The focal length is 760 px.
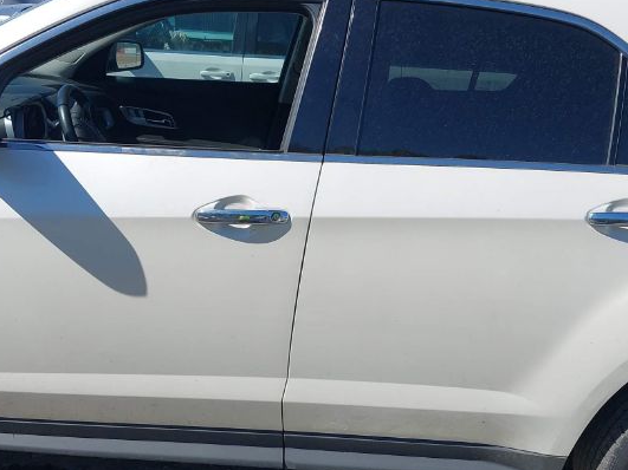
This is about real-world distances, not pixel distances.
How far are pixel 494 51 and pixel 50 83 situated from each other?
6.36 ft

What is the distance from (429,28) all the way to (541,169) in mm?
518

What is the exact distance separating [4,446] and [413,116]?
5.25 feet

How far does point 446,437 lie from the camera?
89.9 inches

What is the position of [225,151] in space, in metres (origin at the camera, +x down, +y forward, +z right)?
(-0.24, 2.16, -0.26)

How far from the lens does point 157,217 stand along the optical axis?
2.09m

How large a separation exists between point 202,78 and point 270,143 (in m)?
1.52

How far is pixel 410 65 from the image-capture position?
7.30 feet

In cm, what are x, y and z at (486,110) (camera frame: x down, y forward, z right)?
(-36, 222, 50)

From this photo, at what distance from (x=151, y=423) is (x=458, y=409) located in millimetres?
922

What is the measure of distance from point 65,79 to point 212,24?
82 cm

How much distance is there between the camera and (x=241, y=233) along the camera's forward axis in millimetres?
2099

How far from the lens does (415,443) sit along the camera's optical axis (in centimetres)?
229

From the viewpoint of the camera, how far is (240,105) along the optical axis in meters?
3.65

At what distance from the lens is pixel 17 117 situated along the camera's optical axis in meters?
2.45

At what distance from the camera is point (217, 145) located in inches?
89.1

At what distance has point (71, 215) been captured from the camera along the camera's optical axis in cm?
209

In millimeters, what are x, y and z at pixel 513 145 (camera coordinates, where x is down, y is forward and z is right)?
(-254, 2197, 569)
